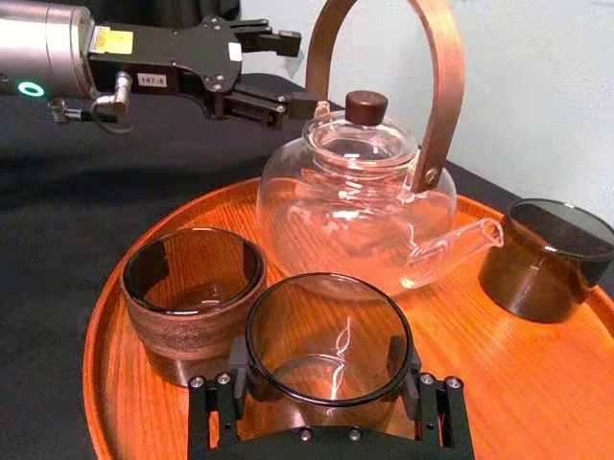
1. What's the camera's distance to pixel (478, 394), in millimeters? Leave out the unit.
206
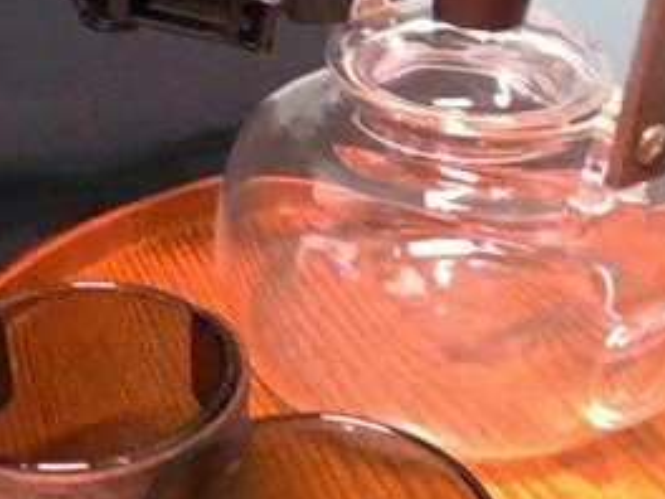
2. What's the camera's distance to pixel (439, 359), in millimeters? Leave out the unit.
248
